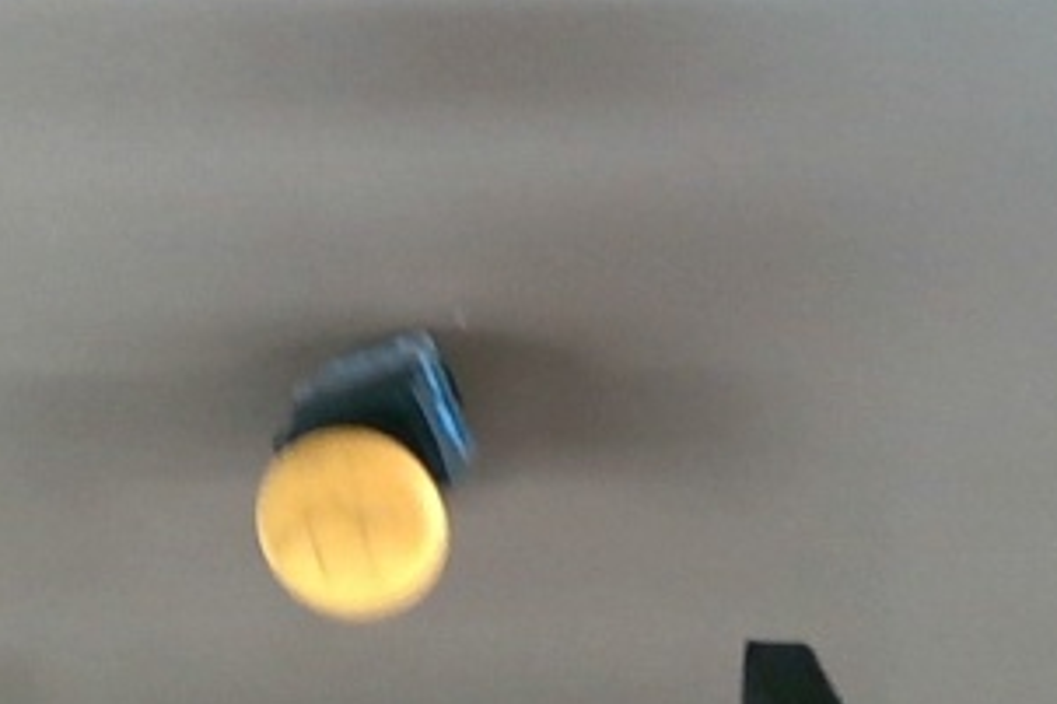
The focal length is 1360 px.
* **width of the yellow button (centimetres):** 3.9
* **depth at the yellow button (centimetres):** 27.4
